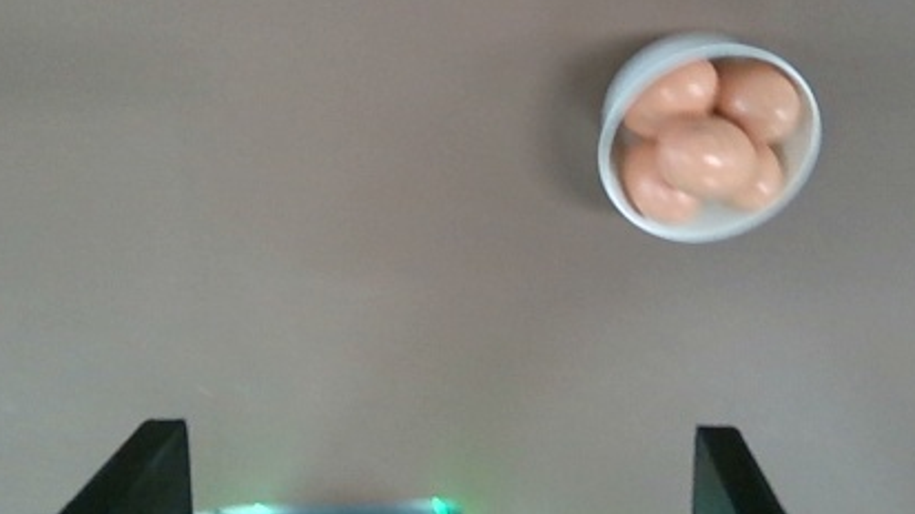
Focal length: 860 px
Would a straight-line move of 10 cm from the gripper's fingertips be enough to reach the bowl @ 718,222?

nope

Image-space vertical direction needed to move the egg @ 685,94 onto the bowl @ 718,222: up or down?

down

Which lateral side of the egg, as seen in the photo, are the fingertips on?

left

